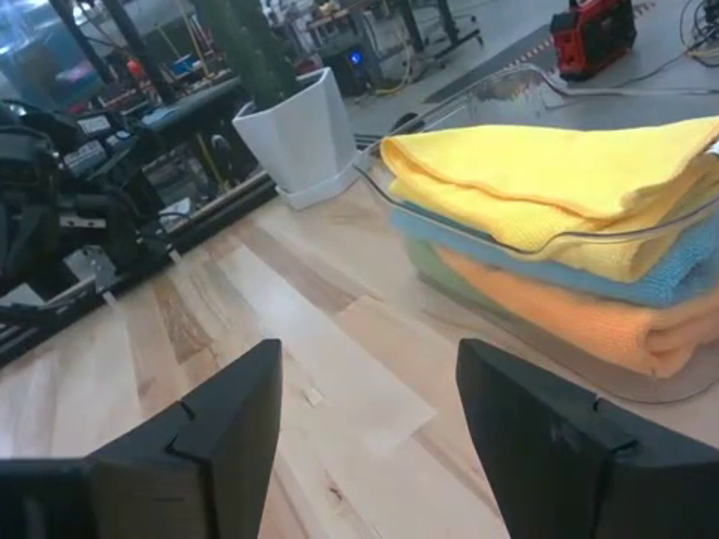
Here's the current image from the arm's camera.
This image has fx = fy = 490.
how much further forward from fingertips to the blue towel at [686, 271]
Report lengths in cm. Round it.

10 cm

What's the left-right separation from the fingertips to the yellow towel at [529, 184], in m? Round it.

0.10 m to the right

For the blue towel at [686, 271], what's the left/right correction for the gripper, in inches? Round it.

6 in to the right

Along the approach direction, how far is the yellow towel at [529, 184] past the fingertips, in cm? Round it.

17 cm

